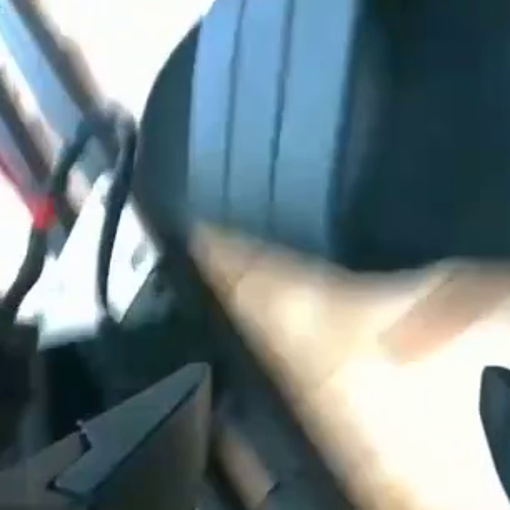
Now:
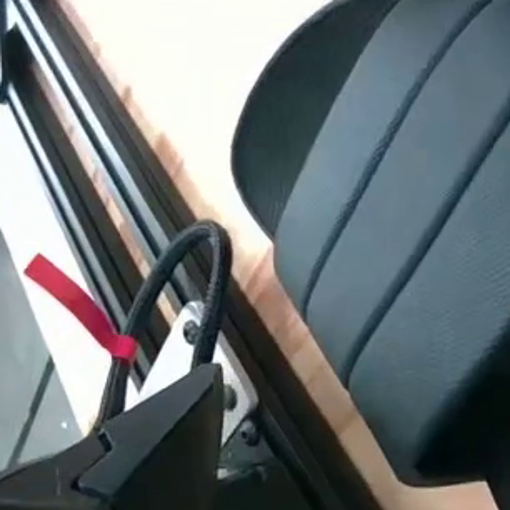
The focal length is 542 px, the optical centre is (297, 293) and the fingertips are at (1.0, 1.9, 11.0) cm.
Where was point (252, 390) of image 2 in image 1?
[158, 247]
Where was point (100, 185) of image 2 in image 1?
[9, 79]
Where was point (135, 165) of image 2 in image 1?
[44, 62]
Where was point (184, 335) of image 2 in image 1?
[99, 203]
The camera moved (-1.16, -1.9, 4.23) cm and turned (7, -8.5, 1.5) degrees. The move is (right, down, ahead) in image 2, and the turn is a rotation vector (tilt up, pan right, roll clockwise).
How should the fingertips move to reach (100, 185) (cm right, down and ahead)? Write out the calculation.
Same point in image 1: (9, 79)
Lens distortion: small, but the shift is too small to rely on once the turn is undone
Depth by eye ≈ 28.7 cm
Right of the camera = (x - centre x) * depth / focal length = (100 - 297) * 28.7 / 542 = -10.4 cm
Down from the camera = (y - centre y) * depth / focal length = (185 - 293) * 28.7 / 542 = -5.7 cm
From the fingertips = (right, down, depth) - fingertips = (-10.4, -5.7, 28.7) - (1.0, 1.9, 11.0) = (-11.4, -7.6, 17.7) cm
Between the fingers? no
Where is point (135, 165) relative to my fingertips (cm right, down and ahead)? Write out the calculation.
Same point in image 1: (44, 62)
Lens distortion: small, but the shift is too small to rely on once the turn is undone
Depth by eye ≈ 25.5 cm
Right of the camera = (x - centre x) * depth / focal length = (135 - 297) * 25.5 / 542 = -7.6 cm
Down from the camera = (y - centre y) * depth / focal length = (165 - 293) * 25.5 / 542 = -6.0 cm
From the fingertips = (right, down, depth) - fingertips = (-7.6, -6.0, 25.5) - (1.0, 1.9, 11.0) = (-8.6, -7.9, 14.5) cm
Between the fingers? no
